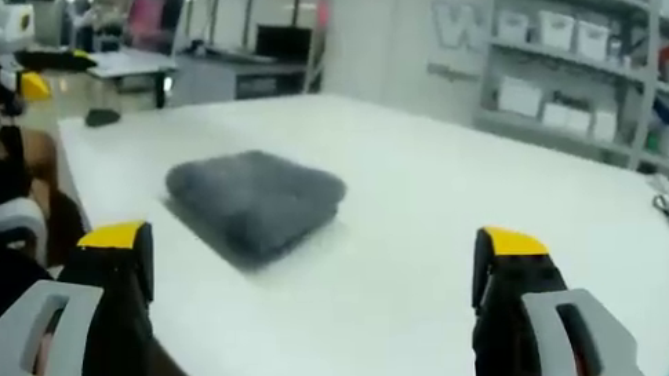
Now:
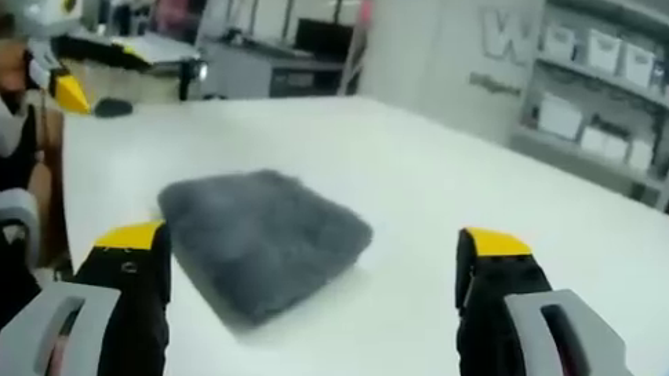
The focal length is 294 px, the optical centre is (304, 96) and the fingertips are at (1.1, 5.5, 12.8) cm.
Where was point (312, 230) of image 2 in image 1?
[296, 190]
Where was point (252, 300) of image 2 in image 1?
[256, 240]
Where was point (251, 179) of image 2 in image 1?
[241, 158]
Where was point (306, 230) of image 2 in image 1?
[292, 190]
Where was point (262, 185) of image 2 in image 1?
[250, 161]
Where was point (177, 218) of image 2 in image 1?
[183, 191]
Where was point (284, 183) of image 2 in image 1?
[269, 159]
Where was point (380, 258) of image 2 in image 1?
[356, 212]
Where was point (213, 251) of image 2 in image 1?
[218, 209]
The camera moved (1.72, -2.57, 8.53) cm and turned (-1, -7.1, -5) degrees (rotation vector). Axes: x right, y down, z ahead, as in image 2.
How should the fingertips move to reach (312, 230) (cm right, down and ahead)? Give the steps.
Match in image 1: (296, 190)
Lens distortion: too large to triangulate
Estimated depth ≈ 28.6 cm
Right of the camera ≈ 0.8 cm
Down from the camera ≈ 14.1 cm
Offset = (right, down, depth) − fingertips = (0.8, 14.1, 28.6) − (1.1, 5.5, 12.8) = (-0.3, 8.6, 15.8) cm
If I closed now, would that point be between the fingertips? no
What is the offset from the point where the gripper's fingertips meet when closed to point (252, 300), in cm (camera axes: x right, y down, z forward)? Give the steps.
Match in image 1: (256, 240)
Lens distortion: too large to triangulate
Estimated depth ≈ 19.5 cm
Right of the camera ≈ -4.3 cm
Down from the camera ≈ 16.7 cm
Offset = (right, down, depth) − fingertips = (-4.3, 16.7, 19.5) − (1.1, 5.5, 12.8) = (-5.4, 11.2, 6.7) cm
If I closed now, would that point be between the fingertips? no
